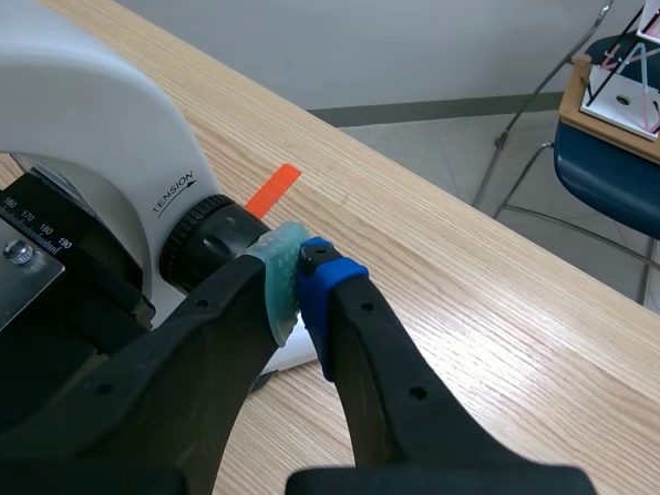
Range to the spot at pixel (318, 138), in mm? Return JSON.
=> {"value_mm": 435}
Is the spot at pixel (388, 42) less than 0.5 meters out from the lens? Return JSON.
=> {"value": false}
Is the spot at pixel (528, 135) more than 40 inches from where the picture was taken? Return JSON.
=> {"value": true}
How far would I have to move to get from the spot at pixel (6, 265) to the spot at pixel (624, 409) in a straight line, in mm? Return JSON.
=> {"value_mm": 415}
